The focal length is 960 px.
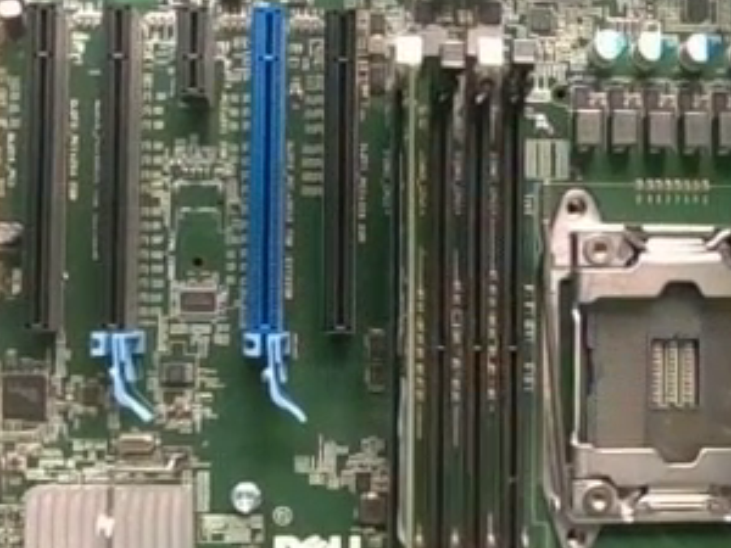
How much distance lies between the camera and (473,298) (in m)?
0.272

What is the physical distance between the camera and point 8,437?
26.9cm

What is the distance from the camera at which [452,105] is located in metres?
0.270

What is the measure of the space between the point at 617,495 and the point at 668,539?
0.021 meters

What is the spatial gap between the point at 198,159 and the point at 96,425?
8.0 cm

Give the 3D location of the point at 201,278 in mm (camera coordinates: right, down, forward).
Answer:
(-46, 1, 273)

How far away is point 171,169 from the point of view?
274 mm

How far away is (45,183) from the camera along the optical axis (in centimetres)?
26.4

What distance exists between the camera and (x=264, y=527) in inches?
10.62

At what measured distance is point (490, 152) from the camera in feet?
0.898

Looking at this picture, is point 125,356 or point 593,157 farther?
point 593,157

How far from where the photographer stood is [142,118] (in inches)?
10.77

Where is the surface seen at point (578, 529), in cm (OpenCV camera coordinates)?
(6.1, 7.3, 27.1)

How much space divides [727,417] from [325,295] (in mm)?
120

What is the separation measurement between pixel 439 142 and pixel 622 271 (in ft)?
0.207

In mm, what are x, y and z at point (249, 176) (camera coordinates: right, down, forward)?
(-32, -27, 265)

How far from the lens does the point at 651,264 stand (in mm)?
268

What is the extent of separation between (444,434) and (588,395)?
4.2cm

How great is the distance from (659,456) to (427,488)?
0.218 feet
